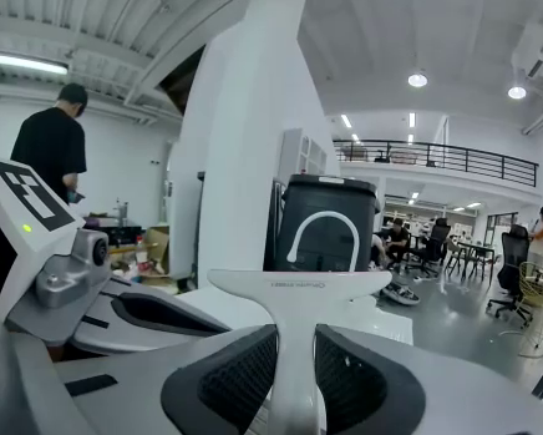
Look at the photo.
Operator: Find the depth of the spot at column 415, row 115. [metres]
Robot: approximately 4.16 m
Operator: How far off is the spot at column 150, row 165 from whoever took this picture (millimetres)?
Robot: approximately 3616 mm
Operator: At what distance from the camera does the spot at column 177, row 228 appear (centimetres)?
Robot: approximately 148 cm
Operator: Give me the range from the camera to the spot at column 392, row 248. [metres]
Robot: approximately 3.00 m
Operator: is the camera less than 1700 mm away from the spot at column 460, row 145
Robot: nope
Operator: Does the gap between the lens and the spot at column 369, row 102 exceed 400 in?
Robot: nope
